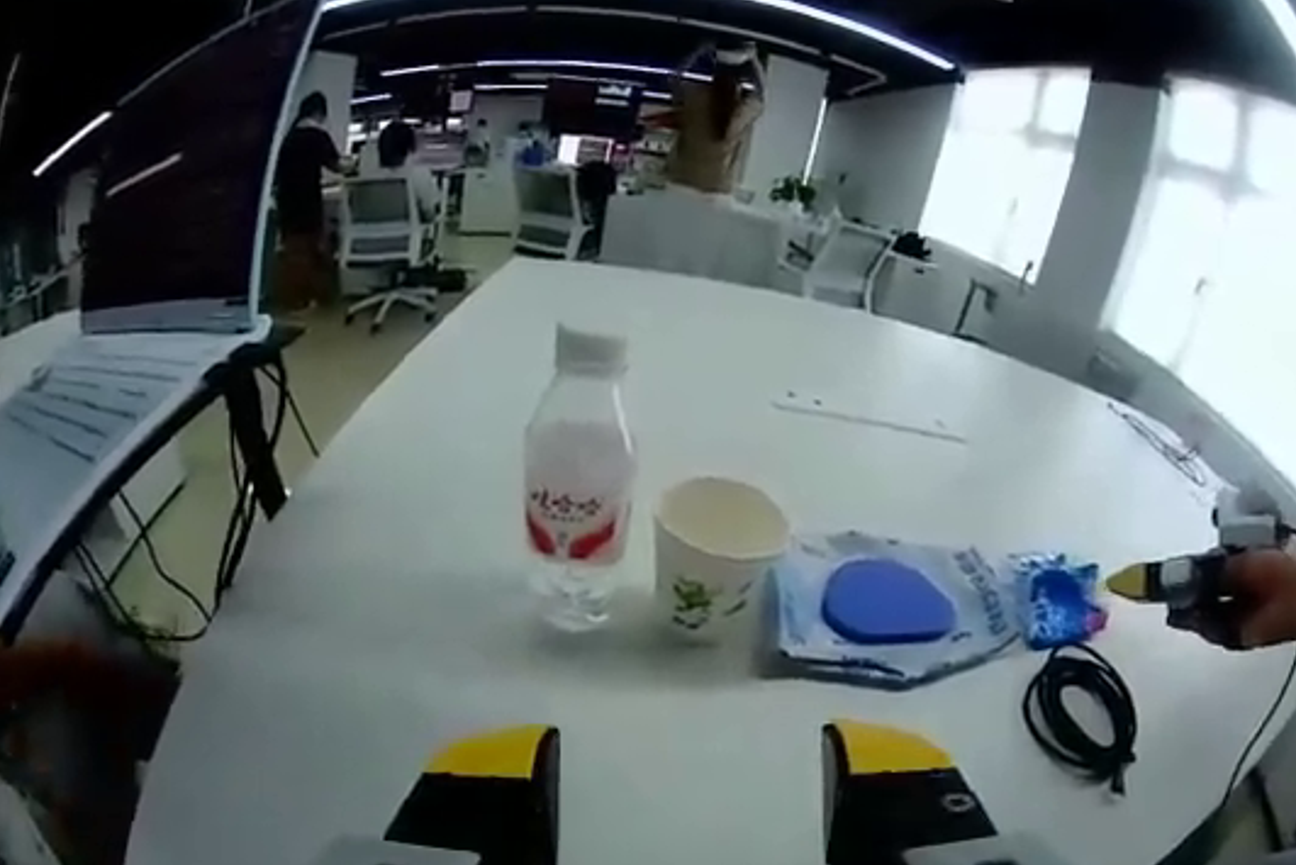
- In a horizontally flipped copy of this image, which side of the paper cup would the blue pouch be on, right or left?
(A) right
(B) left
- (B)
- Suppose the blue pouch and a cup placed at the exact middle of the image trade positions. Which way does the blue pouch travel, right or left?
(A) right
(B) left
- (B)
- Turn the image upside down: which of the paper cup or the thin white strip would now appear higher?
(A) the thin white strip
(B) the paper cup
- (B)
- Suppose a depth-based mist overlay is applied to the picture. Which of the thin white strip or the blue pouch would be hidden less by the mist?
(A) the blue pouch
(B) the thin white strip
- (A)
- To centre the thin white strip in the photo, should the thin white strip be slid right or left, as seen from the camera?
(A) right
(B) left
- (B)
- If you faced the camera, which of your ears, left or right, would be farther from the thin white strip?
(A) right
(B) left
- (A)
